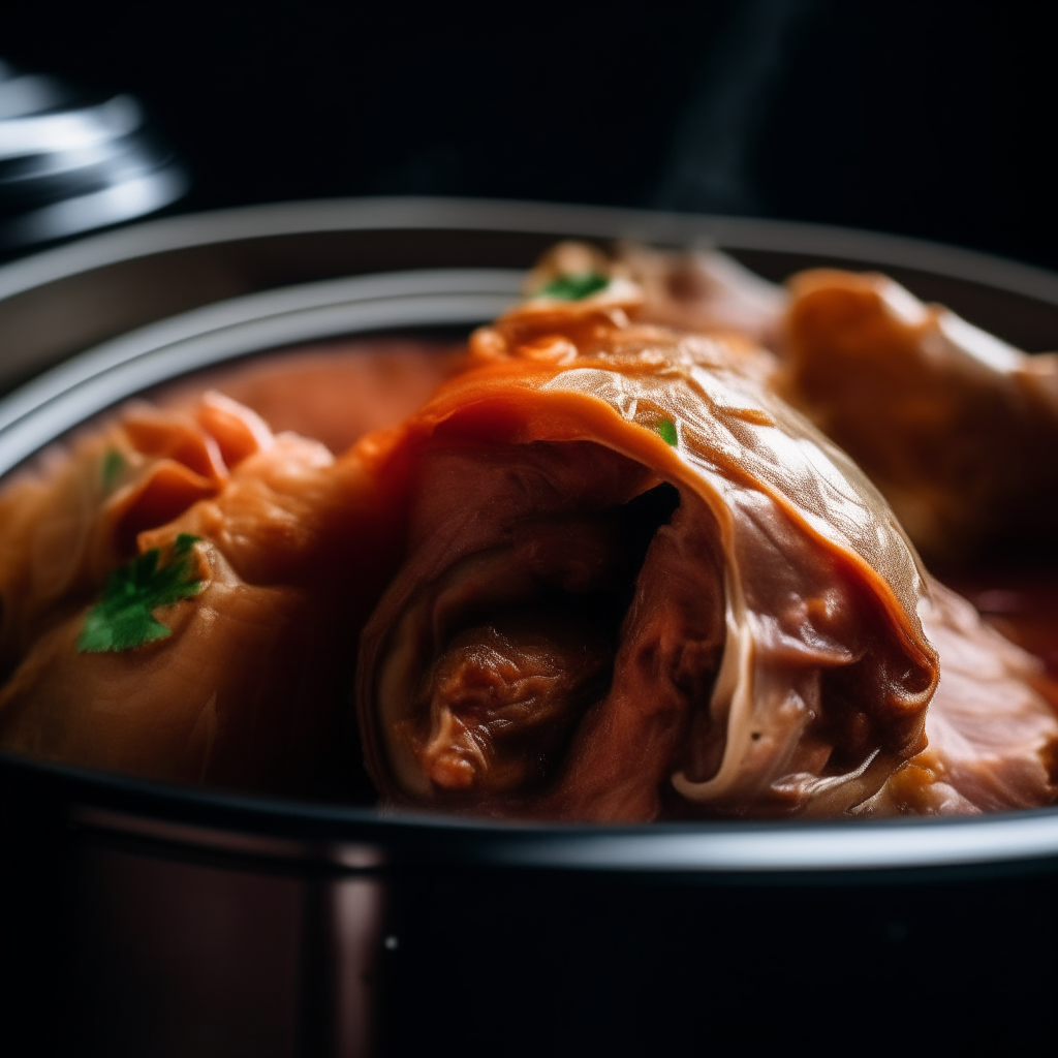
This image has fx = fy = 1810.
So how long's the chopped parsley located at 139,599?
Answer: Approx. 2.6 cm.
